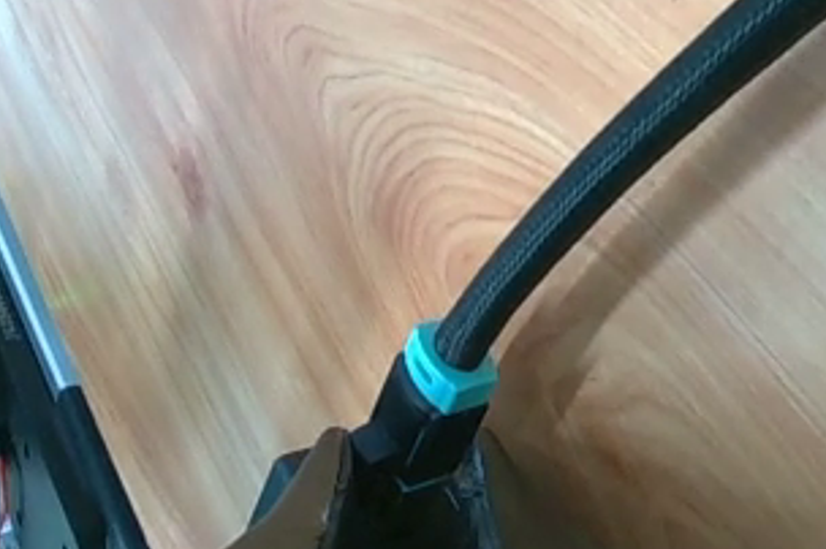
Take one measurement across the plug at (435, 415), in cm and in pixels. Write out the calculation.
Physical size ≈ 1.3 cm
Opposite edges: (384, 387), (475, 437)
Size in pixels = √((475 - 384)² + (437 - 387)²) = 104 px
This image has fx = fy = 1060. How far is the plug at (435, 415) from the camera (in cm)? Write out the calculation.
Distance = focal length × physical size / size in pixels = 1060 × 1.3 / 104 = 13.2 cm
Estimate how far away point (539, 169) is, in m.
0.133
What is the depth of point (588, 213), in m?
0.111
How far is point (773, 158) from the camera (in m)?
0.104
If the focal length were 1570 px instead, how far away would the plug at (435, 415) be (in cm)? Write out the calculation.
Distance = focal length × physical size / size in pixels = 1570 × 1.3 / 104 = 19.6 cm
